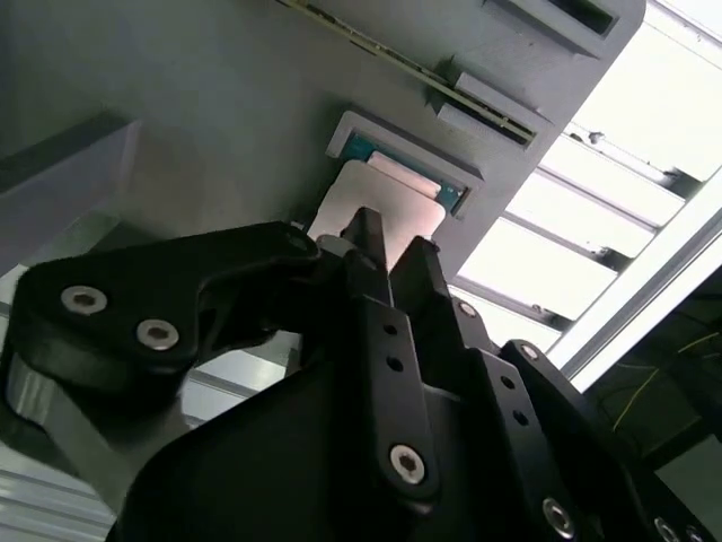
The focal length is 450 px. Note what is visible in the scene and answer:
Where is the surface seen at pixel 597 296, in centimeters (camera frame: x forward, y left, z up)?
(21.0, -11.3, -1.3)

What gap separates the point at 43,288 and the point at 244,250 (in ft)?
0.132

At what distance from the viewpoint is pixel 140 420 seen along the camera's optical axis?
6.5 cm

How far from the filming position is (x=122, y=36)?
0.501ft

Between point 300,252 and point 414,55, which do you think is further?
point 414,55

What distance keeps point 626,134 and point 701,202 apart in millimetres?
47

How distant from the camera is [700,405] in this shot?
1.154m

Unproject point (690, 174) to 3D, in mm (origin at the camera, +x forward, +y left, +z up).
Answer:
(178, -134, 38)

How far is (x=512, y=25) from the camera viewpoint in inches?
5.72

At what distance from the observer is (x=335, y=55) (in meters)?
0.153

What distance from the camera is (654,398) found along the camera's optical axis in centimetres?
138.8

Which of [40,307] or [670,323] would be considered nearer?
[40,307]

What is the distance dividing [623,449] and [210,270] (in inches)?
3.60

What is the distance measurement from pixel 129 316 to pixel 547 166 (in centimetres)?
16.3

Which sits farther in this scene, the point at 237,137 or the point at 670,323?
the point at 670,323

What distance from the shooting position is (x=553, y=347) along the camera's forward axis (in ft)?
0.747

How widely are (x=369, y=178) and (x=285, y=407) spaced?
0.346ft

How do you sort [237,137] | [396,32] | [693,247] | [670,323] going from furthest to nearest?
[670,323]
[693,247]
[237,137]
[396,32]

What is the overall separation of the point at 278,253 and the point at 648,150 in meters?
0.156

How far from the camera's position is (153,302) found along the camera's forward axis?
7.3 cm

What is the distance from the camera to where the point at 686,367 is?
1.238 meters

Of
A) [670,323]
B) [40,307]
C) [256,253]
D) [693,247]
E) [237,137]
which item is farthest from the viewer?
[670,323]

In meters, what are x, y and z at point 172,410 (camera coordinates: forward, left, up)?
(0.069, 0.029, -0.022)
